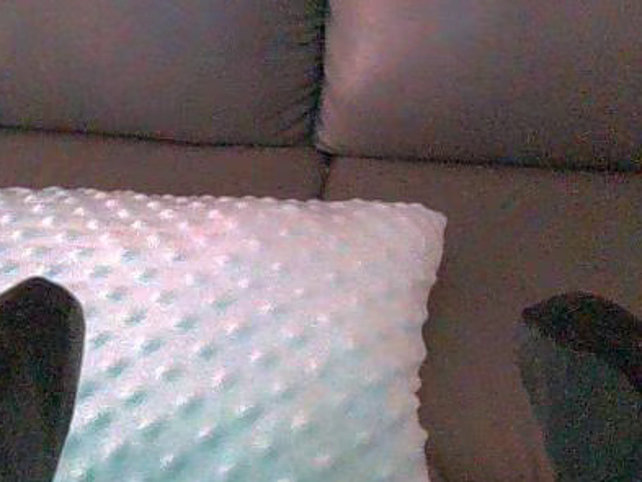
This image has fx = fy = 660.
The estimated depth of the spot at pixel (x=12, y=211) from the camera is 40 centimetres.
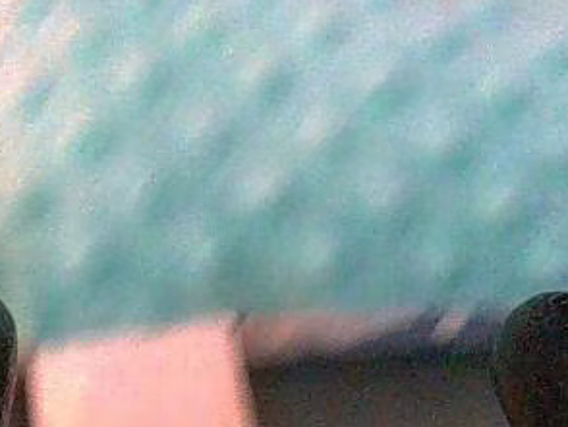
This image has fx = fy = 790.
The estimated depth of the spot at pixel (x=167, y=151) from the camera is 18 centimetres.
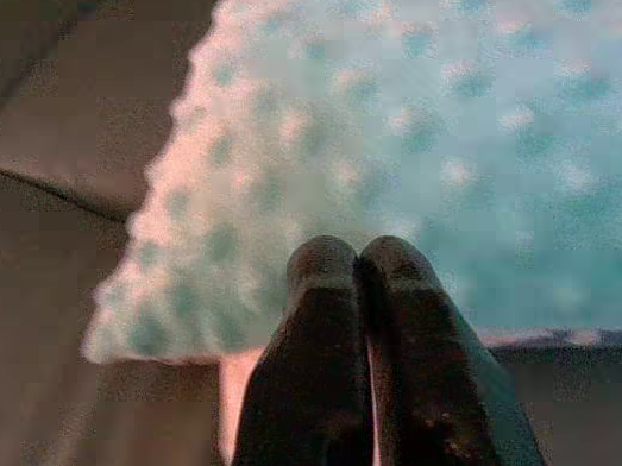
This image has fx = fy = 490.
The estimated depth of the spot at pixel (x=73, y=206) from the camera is 29 centimetres.
